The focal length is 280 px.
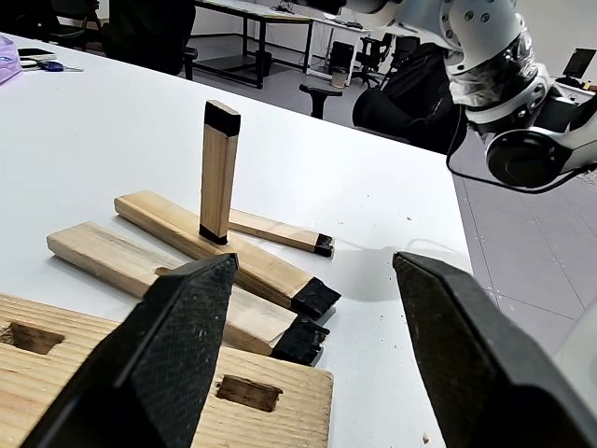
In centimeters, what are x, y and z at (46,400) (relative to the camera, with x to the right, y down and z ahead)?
(-13.6, 8.4, 14.6)

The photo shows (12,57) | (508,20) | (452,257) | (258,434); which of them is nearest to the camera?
(258,434)

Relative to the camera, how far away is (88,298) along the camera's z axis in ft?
0.717

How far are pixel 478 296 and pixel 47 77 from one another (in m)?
0.804

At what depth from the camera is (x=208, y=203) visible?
0.241m

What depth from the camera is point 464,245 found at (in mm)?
376

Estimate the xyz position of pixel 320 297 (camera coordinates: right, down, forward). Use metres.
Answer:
(0.013, 0.048, 0.239)

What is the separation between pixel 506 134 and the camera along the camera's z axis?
273 mm

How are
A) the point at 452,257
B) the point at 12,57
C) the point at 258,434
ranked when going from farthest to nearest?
the point at 12,57 → the point at 452,257 → the point at 258,434

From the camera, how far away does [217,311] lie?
8.5 centimetres

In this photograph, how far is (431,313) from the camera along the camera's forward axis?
0.233 ft

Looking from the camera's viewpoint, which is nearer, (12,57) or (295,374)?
(295,374)

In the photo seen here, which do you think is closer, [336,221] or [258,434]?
[258,434]

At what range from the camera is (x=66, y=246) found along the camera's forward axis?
0.225 m

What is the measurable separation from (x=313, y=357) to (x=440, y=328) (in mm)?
148

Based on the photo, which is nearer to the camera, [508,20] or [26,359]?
[26,359]

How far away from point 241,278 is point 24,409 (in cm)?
14.8

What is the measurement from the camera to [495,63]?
24.9cm

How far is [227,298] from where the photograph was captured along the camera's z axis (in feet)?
0.306

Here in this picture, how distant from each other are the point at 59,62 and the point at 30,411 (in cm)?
79.4

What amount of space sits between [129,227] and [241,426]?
0.728 feet

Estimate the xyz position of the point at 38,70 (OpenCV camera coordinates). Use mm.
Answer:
(-546, -349, 566)

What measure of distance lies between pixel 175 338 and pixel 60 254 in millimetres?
244
